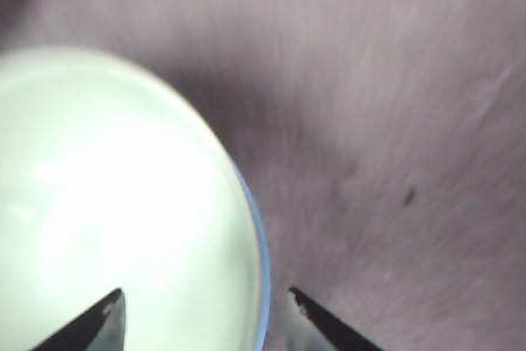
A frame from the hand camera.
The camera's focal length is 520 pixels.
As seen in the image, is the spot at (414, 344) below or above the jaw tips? below
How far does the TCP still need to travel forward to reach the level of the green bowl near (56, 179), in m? 0.080 meters
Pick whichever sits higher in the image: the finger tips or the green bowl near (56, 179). the green bowl near (56, 179)
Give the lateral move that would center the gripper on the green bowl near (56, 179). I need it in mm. 59 millimeters left
